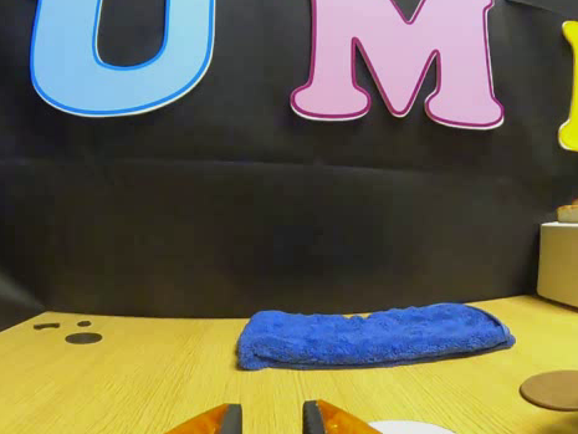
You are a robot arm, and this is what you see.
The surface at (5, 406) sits 0.257 m from the camera.
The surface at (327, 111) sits 0.564 m from the camera.
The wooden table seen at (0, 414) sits 0.239 m from the camera.
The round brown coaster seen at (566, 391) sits 0.275 m from the camera.
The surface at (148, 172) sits 0.552 m from the camera.
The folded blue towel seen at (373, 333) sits 0.482 m from the camera.
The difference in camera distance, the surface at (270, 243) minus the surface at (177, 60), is 0.088 m.
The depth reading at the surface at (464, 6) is 0.557 m.
